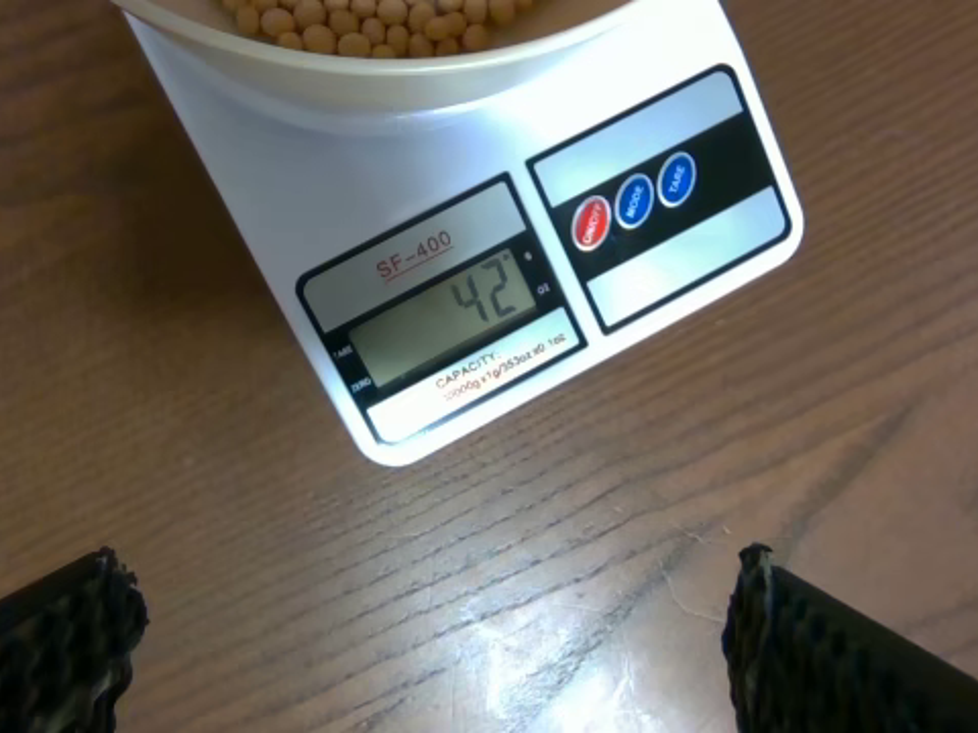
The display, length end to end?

~5.2cm

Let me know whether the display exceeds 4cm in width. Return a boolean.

false

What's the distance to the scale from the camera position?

~18.9cm

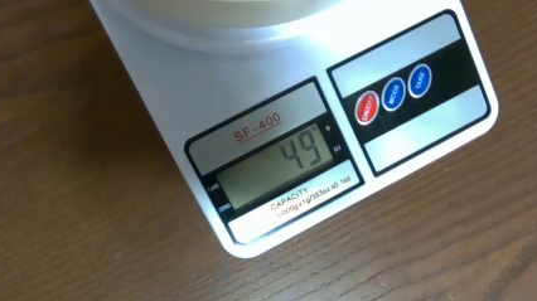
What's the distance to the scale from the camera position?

~18.6cm

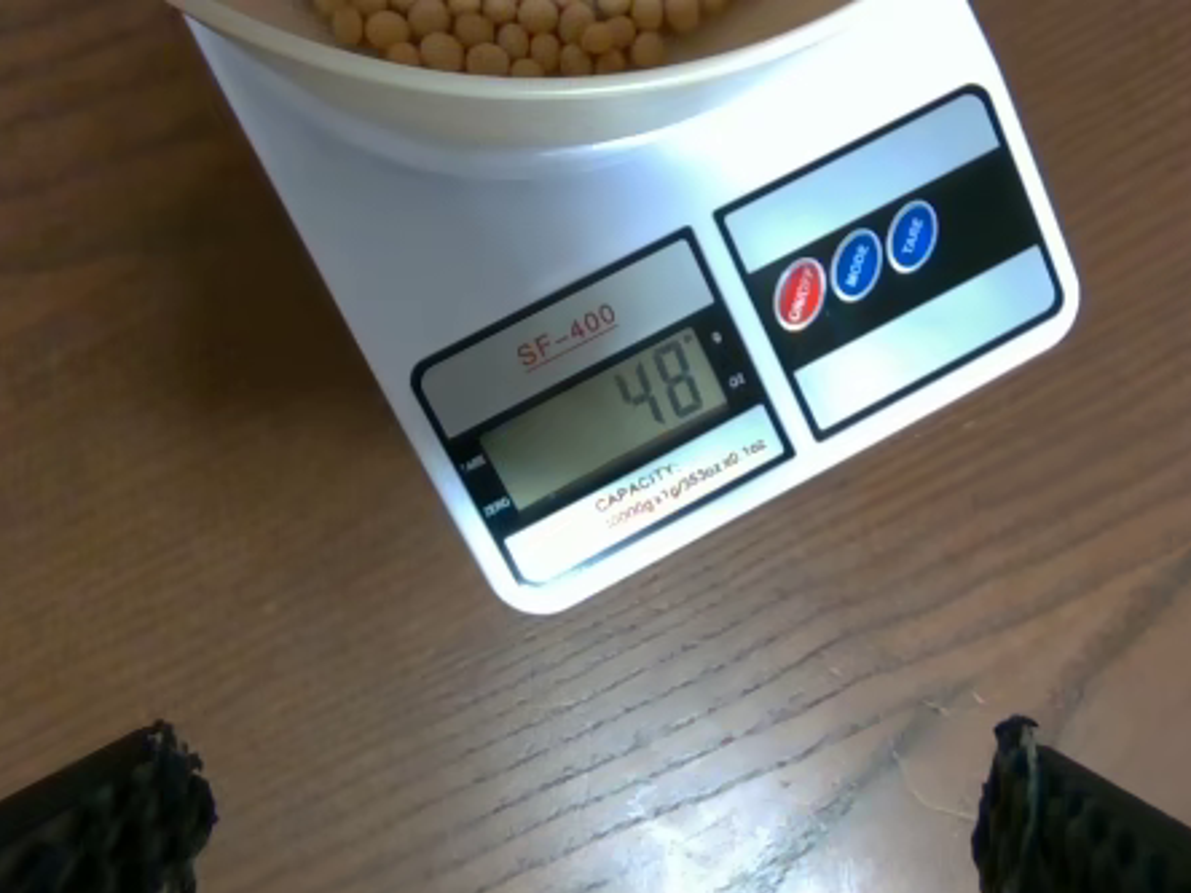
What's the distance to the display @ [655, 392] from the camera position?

~18.9cm

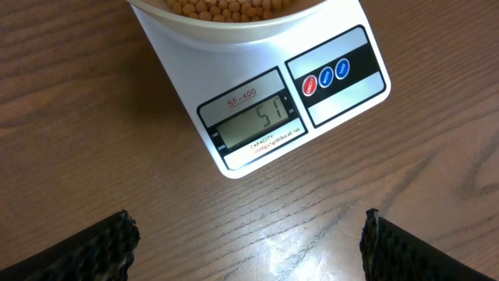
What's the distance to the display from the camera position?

~18.9cm

